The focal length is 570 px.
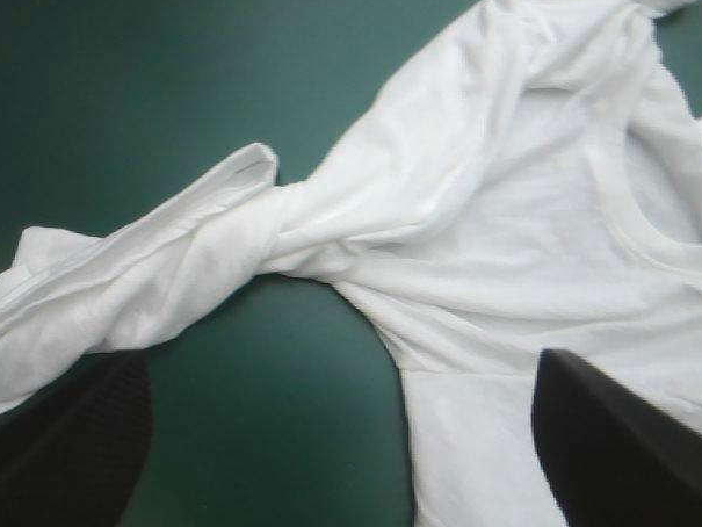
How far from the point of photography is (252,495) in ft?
1.107

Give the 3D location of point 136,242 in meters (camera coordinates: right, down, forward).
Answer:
(-0.127, -0.013, 0.340)

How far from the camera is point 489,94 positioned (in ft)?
1.275

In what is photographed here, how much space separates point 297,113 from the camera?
386 millimetres

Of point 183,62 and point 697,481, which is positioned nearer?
point 697,481

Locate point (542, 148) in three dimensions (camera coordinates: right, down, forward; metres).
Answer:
(0.128, -0.077, 0.384)

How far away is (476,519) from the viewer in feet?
1.097

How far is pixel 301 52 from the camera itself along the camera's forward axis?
0.395 meters

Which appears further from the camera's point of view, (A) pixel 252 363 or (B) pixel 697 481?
(A) pixel 252 363

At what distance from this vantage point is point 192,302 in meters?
0.344

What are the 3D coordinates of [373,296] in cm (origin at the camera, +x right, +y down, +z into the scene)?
(1.3, 2.0, 34.7)

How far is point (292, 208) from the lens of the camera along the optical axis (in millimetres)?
342

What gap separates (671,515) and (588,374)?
0.031 m

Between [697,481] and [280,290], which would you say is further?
[280,290]

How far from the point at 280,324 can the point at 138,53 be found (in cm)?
21.1

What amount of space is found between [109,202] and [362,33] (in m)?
0.208

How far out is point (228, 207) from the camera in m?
0.352

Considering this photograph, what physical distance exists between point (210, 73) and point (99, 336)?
188 mm

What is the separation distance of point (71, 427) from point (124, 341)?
26.3 cm

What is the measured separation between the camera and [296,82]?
39.1 centimetres

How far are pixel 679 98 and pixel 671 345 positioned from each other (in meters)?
0.171
